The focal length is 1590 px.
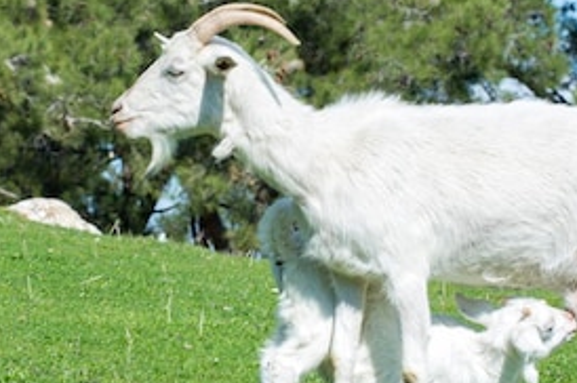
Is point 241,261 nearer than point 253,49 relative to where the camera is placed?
Yes

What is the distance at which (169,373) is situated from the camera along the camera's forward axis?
11.2 m

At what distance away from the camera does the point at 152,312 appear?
1360cm

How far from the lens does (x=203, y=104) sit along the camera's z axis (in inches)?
358

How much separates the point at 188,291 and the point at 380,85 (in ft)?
55.9

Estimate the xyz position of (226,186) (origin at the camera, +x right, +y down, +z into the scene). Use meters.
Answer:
(-1.24, -0.10, 31.61)

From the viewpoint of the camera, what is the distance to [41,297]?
13737mm

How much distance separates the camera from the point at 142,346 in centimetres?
1202

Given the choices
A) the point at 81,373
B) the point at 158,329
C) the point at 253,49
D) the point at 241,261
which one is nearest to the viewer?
the point at 81,373

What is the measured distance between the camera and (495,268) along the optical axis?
904 centimetres

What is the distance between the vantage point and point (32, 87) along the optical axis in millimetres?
30206

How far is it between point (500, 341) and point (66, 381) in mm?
2946

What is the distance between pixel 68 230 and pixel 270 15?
12.1 meters

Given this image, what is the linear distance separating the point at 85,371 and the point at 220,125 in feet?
8.29

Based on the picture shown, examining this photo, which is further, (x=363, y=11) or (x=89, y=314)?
(x=363, y=11)

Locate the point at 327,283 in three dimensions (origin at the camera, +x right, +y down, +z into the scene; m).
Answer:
(0.22, 0.53, 9.22)

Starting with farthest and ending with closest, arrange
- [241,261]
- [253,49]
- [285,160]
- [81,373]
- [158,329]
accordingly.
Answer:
[253,49] → [241,261] → [158,329] → [81,373] → [285,160]

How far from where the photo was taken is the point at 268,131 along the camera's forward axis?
9049mm

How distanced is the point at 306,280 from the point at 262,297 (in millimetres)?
5884

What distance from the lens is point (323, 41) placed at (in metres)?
32.7

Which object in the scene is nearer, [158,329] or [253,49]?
[158,329]

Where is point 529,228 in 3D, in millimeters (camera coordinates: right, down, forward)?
(1338, 204, 8915)

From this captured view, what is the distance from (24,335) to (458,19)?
21391mm
